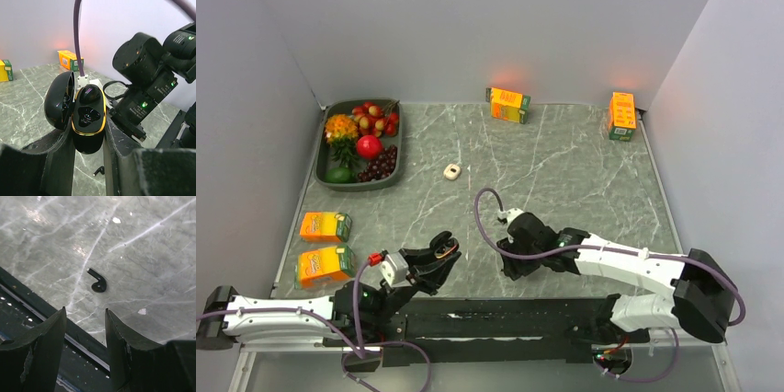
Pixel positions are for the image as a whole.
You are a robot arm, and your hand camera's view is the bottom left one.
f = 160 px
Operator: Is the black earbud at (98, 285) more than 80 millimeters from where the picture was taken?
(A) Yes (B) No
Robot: A
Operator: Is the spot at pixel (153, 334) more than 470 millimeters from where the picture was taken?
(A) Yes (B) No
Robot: B
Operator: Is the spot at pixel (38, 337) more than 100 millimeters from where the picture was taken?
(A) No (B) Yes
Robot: A
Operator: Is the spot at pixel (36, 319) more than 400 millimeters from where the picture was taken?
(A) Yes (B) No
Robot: B
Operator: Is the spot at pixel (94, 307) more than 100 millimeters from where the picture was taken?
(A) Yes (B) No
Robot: A
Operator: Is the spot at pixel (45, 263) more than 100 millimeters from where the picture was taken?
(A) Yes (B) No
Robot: A
